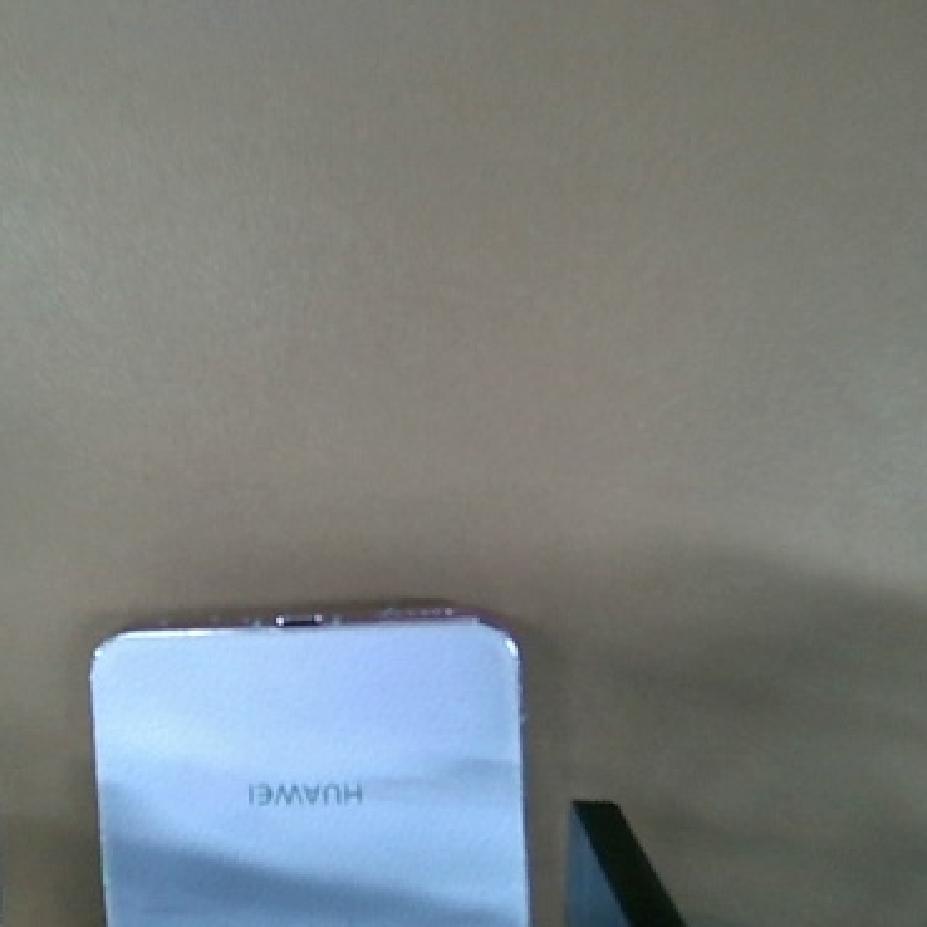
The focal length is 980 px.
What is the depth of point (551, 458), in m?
0.180
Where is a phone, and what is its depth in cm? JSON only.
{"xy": [312, 769], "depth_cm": 17.2}
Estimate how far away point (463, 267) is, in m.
0.179
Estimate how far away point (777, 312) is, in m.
0.179
